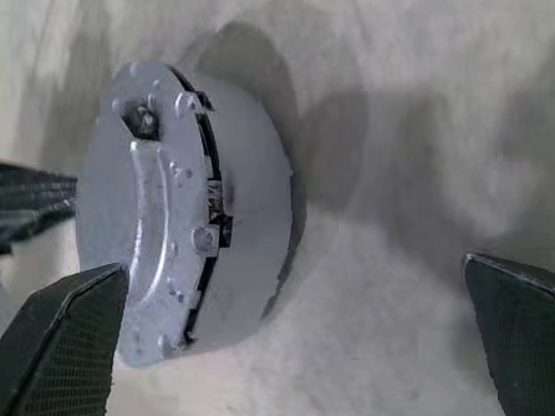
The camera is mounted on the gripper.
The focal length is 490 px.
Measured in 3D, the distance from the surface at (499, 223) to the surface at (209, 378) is 12.6 cm.
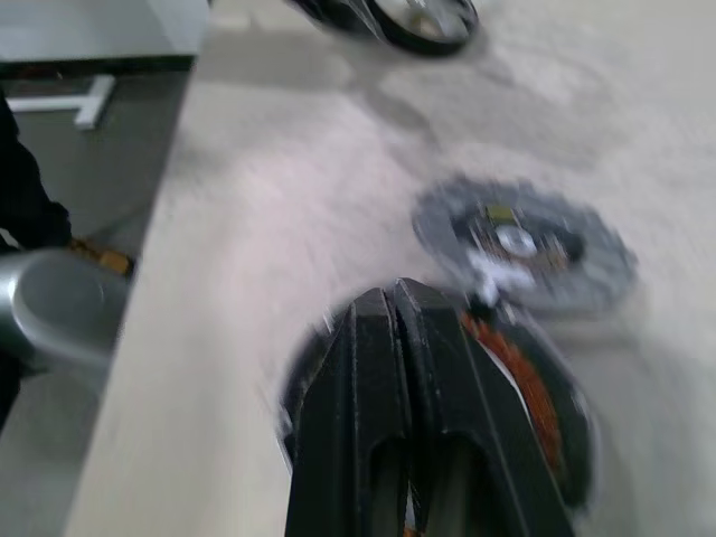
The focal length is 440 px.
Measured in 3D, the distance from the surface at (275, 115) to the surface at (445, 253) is 15.6 cm.
